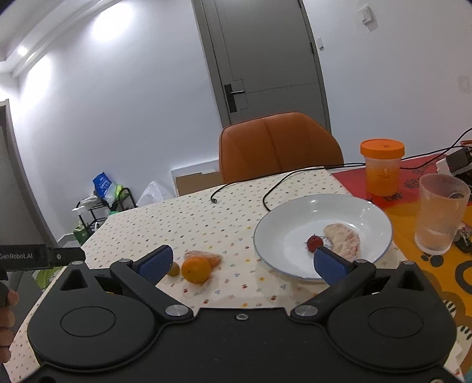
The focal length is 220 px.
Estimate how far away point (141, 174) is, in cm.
185.1
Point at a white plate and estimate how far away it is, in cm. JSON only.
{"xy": [282, 233], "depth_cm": 35.5}
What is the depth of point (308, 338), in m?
0.045
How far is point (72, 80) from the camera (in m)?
1.451
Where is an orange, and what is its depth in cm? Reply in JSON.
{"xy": [195, 269], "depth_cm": 29.1}
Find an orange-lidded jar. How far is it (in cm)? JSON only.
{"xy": [382, 153], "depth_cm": 36.0}
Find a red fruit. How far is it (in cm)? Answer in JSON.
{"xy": [310, 244], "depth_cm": 30.6}
